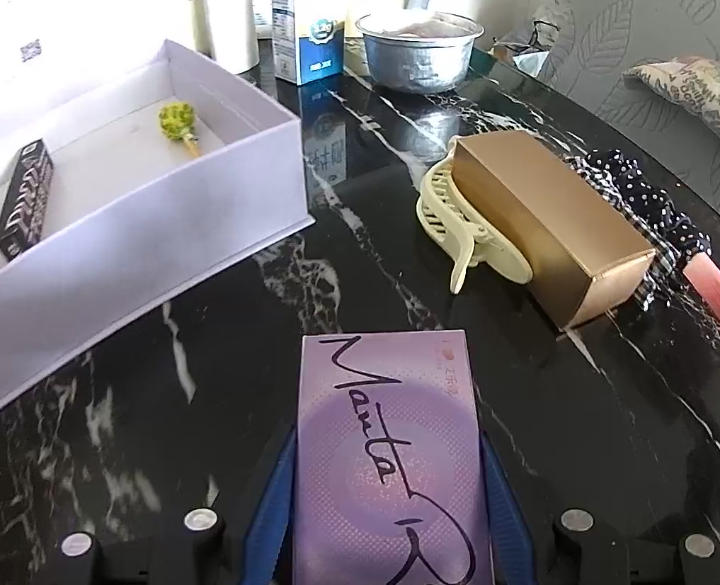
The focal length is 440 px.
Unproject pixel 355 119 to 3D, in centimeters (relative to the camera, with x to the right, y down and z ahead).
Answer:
(-0.4, -12.1, 28.7)

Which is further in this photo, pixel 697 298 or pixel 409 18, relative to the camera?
pixel 409 18

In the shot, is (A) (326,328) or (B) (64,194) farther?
(B) (64,194)

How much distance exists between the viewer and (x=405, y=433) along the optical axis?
111 mm

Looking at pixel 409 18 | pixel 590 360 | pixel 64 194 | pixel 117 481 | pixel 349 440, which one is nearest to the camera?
pixel 349 440

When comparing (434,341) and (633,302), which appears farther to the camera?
(633,302)

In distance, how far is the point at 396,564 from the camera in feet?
0.299

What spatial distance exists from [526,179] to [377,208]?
0.078 m

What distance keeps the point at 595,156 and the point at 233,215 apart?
0.217 metres

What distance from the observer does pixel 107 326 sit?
0.557ft

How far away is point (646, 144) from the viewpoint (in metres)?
0.409

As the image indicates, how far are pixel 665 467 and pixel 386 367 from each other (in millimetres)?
122

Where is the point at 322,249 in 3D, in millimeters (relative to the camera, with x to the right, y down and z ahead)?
(-18, -20, 204)

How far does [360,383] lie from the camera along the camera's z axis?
12.1 centimetres

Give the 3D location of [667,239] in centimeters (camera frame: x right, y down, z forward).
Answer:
(17.6, -3.4, 20.4)

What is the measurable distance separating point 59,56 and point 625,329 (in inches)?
16.55

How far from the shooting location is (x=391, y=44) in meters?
0.273

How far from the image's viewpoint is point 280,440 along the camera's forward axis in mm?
107

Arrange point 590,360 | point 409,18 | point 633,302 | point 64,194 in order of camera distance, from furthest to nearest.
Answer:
point 409,18 → point 64,194 → point 633,302 → point 590,360

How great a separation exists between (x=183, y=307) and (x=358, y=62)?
29.5cm

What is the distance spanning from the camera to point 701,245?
19.0cm

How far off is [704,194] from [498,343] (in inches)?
15.44

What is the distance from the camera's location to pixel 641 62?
0.392m
